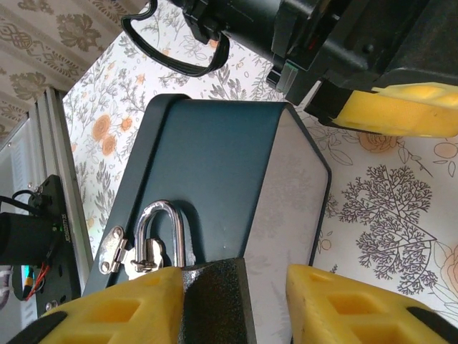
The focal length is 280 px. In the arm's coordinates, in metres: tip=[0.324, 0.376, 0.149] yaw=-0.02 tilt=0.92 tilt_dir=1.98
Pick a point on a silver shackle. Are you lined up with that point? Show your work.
Silver shackle: at (158, 206)
Where the gripper would land if lowered straight down: (234, 278)
Offset right in the image ≈ -0.038 m
Offset up in the image ≈ 0.030 m
Image right, in the arm's axes = (cos(yaw), sin(yaw)) = (cos(-0.02), sin(-0.02)) = (1.000, -0.020)
Image up, in the arm's axes = (-sin(yaw), cos(yaw)) = (0.020, 1.000)
Move = offset right × image right + offset up × image up = -0.038 × (1.000, -0.020) + 0.030 × (0.020, 1.000) = (-0.037, 0.031) m
New position = tip + move = (0.324, 0.376) + (-0.037, 0.031) = (0.287, 0.407) m
Length of the move = √((-0.037)² + 0.031²) = 0.048 m
Lined up (within 0.02 m)? 0.048 ≥ 0.02, so no
